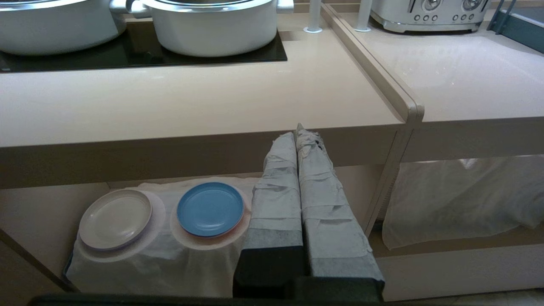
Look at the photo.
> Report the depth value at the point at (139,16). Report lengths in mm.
659
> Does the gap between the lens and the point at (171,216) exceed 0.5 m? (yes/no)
Yes
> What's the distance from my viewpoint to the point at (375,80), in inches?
21.3
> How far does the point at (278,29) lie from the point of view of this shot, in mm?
784
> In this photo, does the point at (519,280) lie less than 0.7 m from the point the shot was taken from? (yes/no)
No
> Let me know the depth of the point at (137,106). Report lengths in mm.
483
